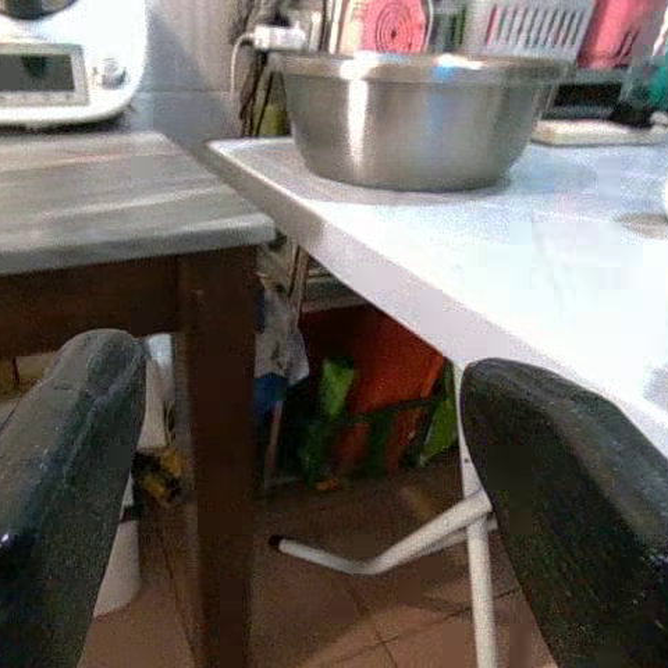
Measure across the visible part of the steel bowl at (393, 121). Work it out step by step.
Physical span: about 21.3 cm
Edge pixels: (293, 119), (533, 124)
Span in pixels = sqrt((533 - 293)^2 + (124 - 119)^2) = 240 px
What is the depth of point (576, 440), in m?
0.069
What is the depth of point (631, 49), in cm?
87.6
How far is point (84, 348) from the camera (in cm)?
8.8
